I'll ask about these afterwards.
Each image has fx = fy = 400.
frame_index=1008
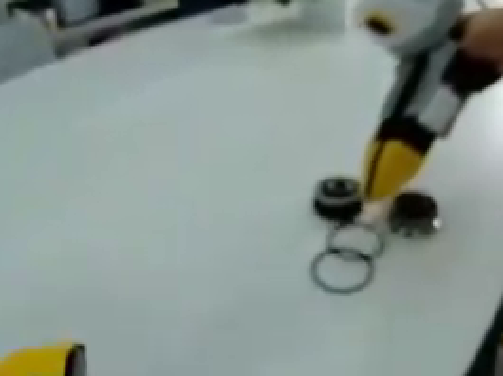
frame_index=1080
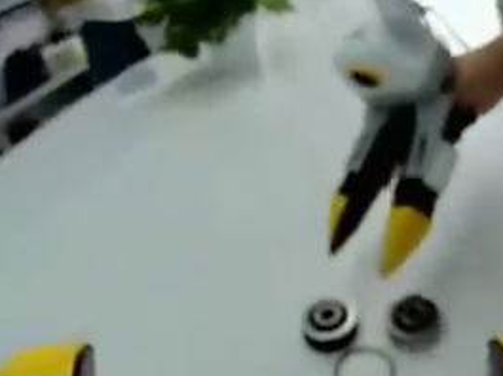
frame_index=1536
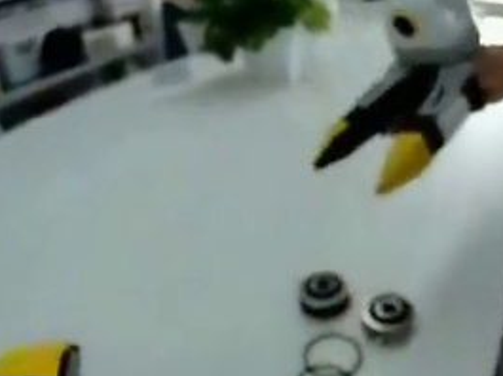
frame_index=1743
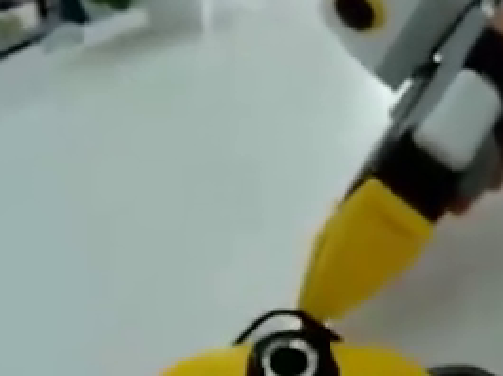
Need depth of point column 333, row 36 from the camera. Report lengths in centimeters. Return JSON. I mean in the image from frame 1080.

{"result_cm": 97.3}

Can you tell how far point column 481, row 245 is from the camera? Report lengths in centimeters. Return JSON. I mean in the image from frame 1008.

{"result_cm": 27.3}

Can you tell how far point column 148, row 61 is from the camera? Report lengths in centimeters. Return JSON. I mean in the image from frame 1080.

{"result_cm": 136.9}

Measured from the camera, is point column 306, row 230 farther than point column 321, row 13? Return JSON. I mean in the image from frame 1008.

{"result": false}

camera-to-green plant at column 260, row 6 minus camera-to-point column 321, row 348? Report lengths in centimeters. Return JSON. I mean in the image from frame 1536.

{"result_cm": 55.1}

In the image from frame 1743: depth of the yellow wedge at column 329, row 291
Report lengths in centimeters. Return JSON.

{"result_cm": 12.9}

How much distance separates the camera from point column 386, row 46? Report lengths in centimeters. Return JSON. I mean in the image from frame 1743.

{"result_cm": 17.6}

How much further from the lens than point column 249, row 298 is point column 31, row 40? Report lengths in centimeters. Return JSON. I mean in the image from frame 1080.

{"result_cm": 207.7}

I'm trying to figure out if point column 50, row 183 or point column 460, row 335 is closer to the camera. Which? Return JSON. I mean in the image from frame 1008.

{"result": "point column 460, row 335"}

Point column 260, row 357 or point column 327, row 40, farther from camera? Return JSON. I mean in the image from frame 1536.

{"result": "point column 327, row 40"}

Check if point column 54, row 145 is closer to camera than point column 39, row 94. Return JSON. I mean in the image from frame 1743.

{"result": true}

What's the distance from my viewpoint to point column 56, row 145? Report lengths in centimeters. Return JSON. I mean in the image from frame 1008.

{"result_cm": 52.7}

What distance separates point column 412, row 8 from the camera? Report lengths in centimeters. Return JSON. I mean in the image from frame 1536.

{"result_cm": 28.0}

